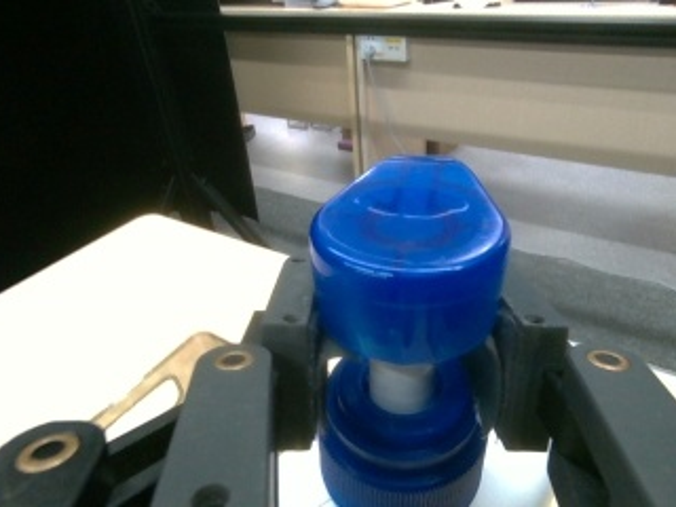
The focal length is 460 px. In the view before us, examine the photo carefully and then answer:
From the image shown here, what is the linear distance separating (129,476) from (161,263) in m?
0.54

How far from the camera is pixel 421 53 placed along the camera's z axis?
1447 mm

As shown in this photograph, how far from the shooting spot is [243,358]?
72 millimetres

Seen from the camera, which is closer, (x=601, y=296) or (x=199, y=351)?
(x=199, y=351)

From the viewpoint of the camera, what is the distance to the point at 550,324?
7.6cm

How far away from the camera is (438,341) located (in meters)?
0.07

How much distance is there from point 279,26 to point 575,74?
0.82 metres

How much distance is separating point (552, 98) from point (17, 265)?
1.59m

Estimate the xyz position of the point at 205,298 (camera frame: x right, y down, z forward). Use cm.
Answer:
(-14.5, 5.0, 50.6)

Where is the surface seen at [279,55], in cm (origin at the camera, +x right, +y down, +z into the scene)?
(-21.6, -73.4, 170.7)

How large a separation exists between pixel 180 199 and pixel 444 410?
1616 millimetres

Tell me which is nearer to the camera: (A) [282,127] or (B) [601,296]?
(B) [601,296]

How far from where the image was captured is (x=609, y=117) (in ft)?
4.20

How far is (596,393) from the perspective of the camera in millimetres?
62

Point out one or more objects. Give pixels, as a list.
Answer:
- blue cap (410, 248)

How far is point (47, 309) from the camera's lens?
51.7 cm

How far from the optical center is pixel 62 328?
488 mm
